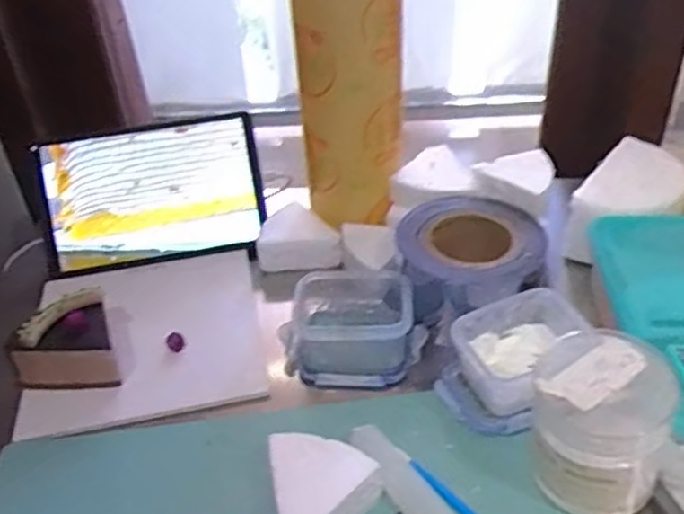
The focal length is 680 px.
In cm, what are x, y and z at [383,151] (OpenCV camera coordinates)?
(4.2, -10.5, 67.6)

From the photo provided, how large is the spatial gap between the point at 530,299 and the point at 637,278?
9.9 centimetres

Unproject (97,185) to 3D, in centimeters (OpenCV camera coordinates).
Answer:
(-25.7, -7.5, 71.1)

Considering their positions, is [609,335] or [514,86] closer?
[609,335]

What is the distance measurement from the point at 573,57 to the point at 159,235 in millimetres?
580

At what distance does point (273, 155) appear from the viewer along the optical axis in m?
2.278

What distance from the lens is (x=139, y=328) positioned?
65.0 centimetres

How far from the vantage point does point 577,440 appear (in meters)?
0.439

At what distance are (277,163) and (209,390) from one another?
69.25 inches

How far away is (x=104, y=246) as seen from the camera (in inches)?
28.44

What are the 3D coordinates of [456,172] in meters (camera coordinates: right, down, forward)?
(0.119, -0.089, 0.706)

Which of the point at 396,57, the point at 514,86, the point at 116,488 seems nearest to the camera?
the point at 116,488

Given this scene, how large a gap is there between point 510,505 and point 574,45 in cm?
63.1

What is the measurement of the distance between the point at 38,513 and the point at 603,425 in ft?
1.355

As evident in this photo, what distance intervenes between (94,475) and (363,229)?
335 millimetres

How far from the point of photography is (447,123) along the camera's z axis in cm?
247.0

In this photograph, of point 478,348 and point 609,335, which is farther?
point 478,348

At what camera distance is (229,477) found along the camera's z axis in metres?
0.521

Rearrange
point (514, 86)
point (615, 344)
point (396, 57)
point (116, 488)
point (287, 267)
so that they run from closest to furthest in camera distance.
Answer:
point (615, 344) < point (116, 488) < point (396, 57) < point (287, 267) < point (514, 86)

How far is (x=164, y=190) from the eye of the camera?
72.7 centimetres

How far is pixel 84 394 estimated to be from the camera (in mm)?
591

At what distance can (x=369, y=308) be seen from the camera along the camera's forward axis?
633 millimetres
